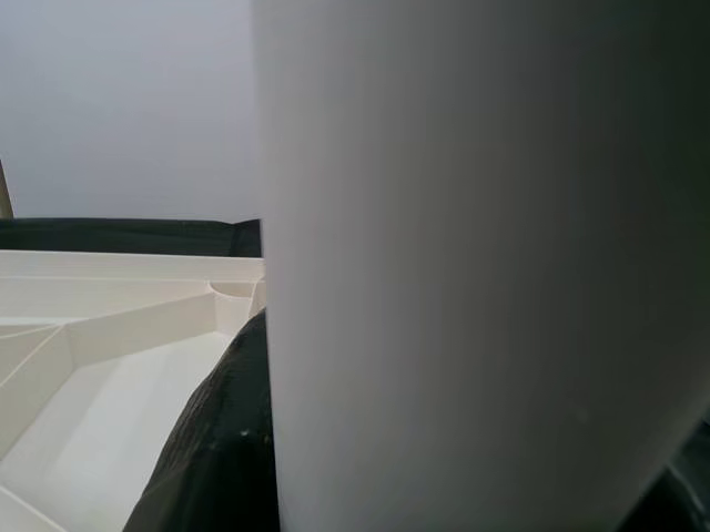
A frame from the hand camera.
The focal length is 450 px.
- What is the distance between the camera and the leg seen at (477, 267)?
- 0.052 meters
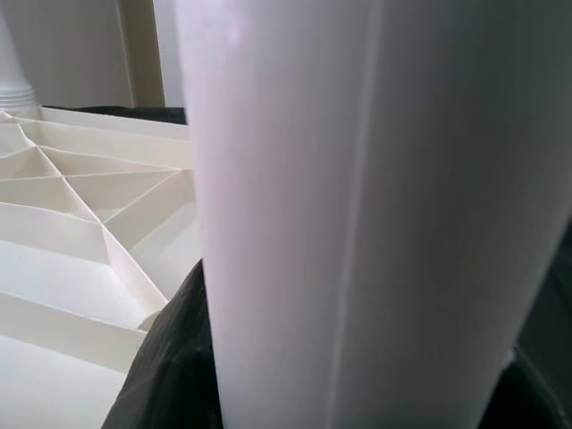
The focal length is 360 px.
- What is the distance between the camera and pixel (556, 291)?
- 0.062 meters
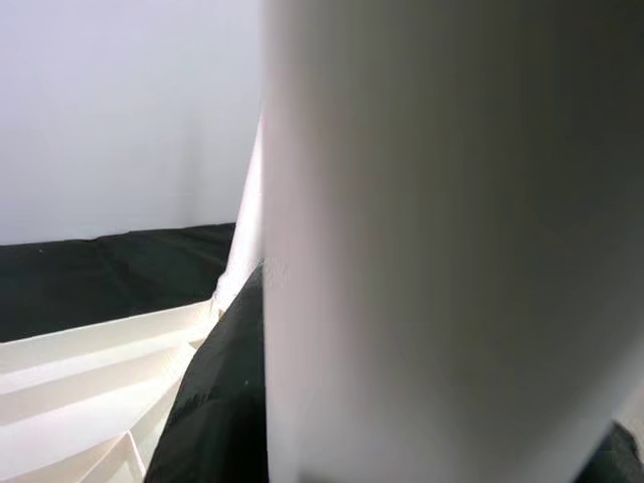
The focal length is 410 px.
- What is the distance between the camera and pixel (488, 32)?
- 0.048 meters
